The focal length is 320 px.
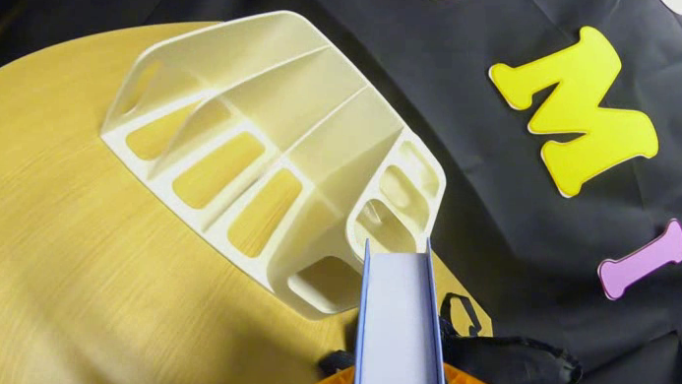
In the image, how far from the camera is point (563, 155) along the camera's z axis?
0.519 metres

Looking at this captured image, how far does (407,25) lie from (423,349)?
0.604 m

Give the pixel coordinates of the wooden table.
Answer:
(62, 297)

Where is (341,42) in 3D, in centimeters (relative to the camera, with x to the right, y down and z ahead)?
(-1.4, -33.4, 55.0)

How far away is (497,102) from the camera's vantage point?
530 mm

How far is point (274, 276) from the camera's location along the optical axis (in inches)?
13.39

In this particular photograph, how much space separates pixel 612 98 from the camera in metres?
0.431

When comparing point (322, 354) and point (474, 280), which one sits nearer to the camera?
point (322, 354)

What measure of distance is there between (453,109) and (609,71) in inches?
14.11

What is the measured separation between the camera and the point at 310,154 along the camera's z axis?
0.469 m

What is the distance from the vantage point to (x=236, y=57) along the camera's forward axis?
1.244 ft

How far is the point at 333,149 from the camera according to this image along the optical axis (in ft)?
1.496

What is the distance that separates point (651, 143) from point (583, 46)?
0.958 feet

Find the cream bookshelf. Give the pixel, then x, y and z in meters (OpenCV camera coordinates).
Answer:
(267, 168), at (-0.111, -0.041, 0.458)

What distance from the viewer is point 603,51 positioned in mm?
398

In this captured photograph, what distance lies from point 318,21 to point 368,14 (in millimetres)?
98

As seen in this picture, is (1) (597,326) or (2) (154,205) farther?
(1) (597,326)

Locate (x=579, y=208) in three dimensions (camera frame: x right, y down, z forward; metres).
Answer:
(0.520, 0.020, 0.543)

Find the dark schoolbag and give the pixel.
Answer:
[514,371]

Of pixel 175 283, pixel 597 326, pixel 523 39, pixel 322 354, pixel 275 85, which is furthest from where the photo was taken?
pixel 597 326

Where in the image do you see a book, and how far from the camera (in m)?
(397, 375), 0.096 m
